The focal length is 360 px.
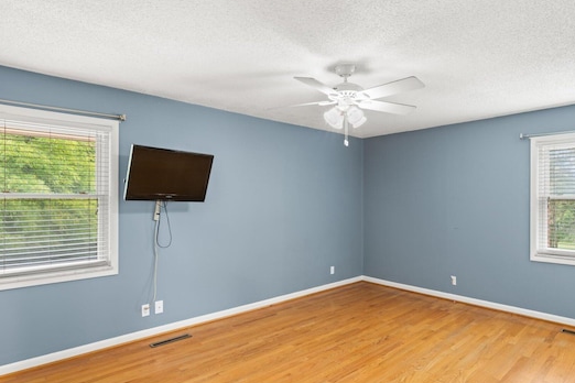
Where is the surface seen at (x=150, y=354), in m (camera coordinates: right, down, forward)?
(-1.23, 1.48, 3.30)

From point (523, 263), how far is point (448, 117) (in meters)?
2.01

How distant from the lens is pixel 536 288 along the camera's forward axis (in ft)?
13.2

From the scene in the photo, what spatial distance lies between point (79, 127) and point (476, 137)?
4.54 meters

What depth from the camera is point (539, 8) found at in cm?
193

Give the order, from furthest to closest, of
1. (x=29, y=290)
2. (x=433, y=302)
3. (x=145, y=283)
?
1. (x=433, y=302)
2. (x=145, y=283)
3. (x=29, y=290)

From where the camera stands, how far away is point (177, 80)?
3.33 metres

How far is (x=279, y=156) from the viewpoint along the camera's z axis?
4884 millimetres

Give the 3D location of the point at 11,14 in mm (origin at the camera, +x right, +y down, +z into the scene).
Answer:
(-1581, -1015, 2197)

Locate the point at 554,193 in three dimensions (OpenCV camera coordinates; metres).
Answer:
(3.07, 0.02, 3.95)

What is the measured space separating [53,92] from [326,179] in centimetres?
351

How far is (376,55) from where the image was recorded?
2622 millimetres

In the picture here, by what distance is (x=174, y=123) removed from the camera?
393 cm

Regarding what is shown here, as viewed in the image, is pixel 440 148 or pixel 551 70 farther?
pixel 440 148

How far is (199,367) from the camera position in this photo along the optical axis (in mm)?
3036

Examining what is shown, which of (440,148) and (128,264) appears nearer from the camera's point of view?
(128,264)

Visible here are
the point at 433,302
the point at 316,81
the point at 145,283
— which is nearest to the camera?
the point at 316,81

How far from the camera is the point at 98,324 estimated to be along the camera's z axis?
340cm

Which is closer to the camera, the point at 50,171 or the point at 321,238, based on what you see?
the point at 50,171

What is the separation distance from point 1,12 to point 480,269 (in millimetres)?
5191

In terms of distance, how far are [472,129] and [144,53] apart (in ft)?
13.2

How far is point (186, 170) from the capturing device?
3.68m

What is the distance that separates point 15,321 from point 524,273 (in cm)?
515
